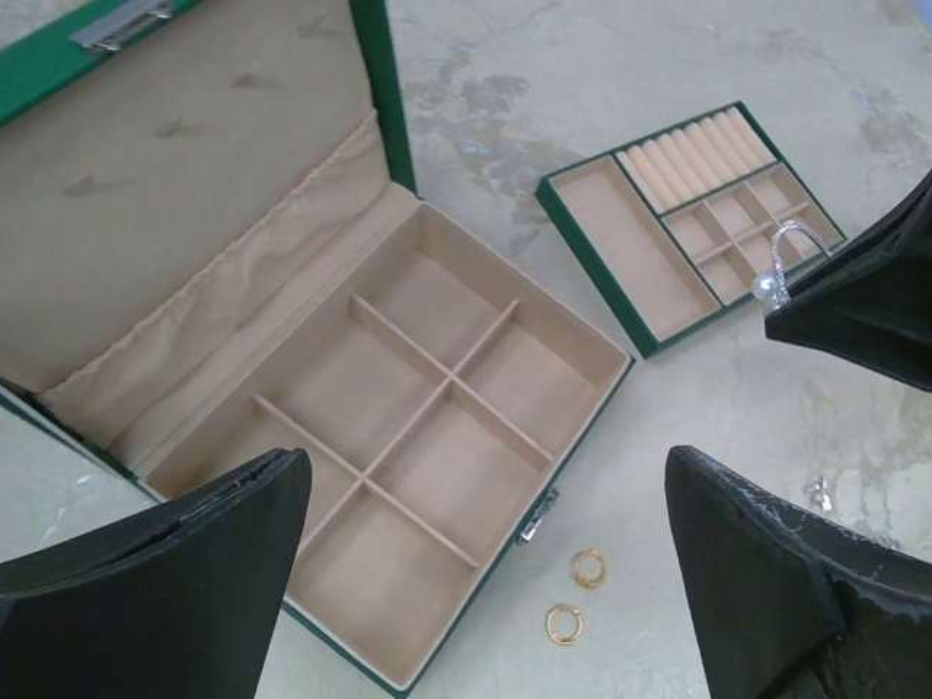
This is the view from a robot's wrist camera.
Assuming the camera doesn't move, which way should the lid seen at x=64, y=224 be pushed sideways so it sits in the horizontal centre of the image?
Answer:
right
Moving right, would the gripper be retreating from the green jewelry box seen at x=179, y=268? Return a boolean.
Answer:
true
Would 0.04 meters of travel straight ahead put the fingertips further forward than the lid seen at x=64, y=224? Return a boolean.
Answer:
false
